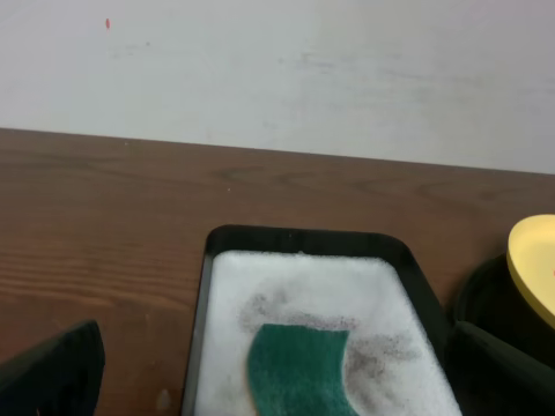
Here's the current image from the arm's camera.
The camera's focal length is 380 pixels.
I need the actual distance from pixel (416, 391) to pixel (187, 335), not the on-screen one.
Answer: 17.2cm.
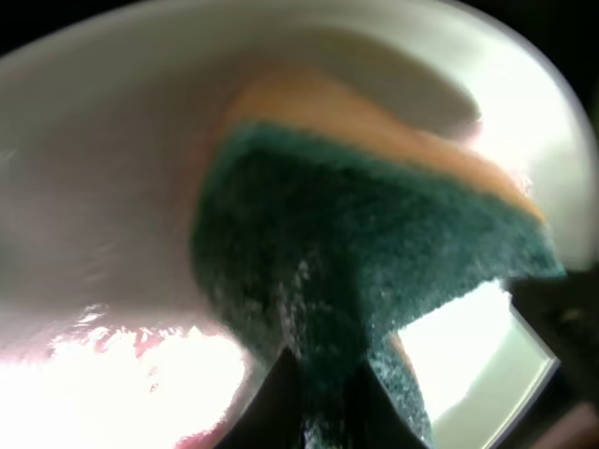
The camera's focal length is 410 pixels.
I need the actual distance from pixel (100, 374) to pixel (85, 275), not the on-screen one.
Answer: 2.7cm.
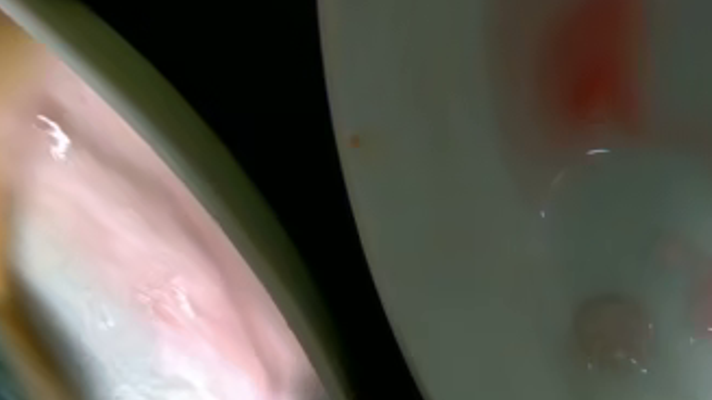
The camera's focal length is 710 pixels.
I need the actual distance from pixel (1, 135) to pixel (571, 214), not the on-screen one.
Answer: 6.9cm.
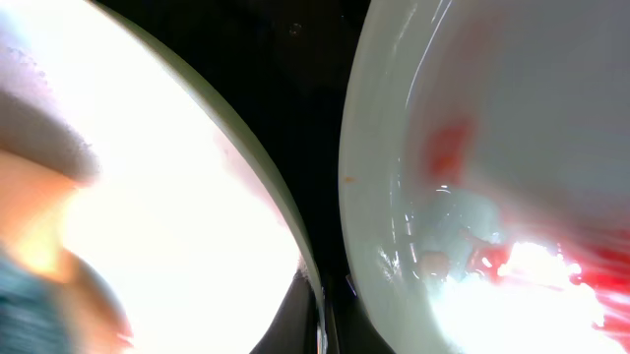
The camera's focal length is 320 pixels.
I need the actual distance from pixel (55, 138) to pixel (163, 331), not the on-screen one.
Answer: 8.0cm.
